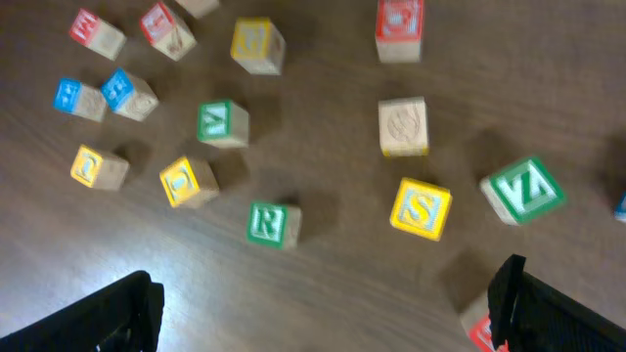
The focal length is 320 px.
If the photo were flipped upside down, which of the wooden letter block seen at (x=94, y=33) or the yellow block seen at (x=423, y=199) would end up nearer the top edge?
the yellow block
Placing cropped thumbnails of the wooden letter block seen at (x=94, y=33) and the yellow block seen at (x=423, y=199) side by side in their original left-to-right order, which would be at the left end, the yellow block seen at (x=423, y=199) or the wooden letter block seen at (x=94, y=33)?
the wooden letter block
Suppose something hits the yellow block seen at (x=423, y=199) on the side opposite the wooden letter block seen at (x=94, y=33). Does the yellow block seen at (x=423, y=199) move right or left in the image?
left
Reading the picture downward from its upper edge, which comes last, the yellow block seen at (x=423, y=199) or the wooden letter block seen at (x=94, y=33)?
the yellow block
